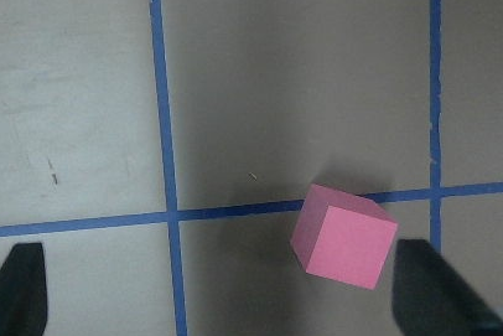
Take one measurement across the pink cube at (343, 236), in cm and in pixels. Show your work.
True size ≈ 7.4 cm
Opposite edges: (330, 278), (357, 197)
Size in pixels = sqrt((357 - 330)^2 + (278 - 197)^2) = 85 px
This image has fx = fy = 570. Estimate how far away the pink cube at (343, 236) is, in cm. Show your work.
Depth = focal length * true size / size in pixels = 570 * 7.4 / 85 = 49.6 cm
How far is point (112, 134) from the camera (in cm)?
51.1
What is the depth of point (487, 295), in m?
0.53
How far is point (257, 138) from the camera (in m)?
0.51
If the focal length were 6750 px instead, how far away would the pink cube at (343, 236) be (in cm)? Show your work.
Depth = focal length * true size / size in pixels = 6750 * 7.4 / 85 = 587.6 cm
